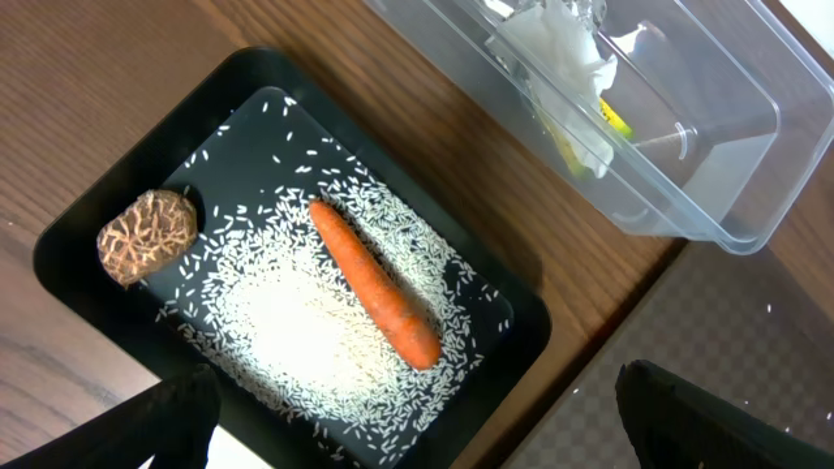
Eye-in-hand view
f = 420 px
- lateral gap to the black tray seen at x=117, y=310: Left by 19.0 centimeters.
- end effector lateral offset to the carrot seen at x=409, y=334: Left by 0.5 centimeters.
- fingertip plane to the black tray seen at x=117, y=310: 14.6 centimeters.
